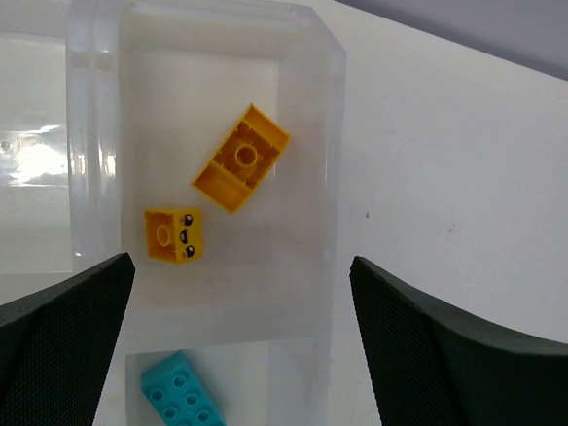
| the tray @ (332, 156) forward distance from tips along the gripper's axis (mm) | 68 |
| L/R of the tray @ (332, 156) w.r.t. gripper | right |
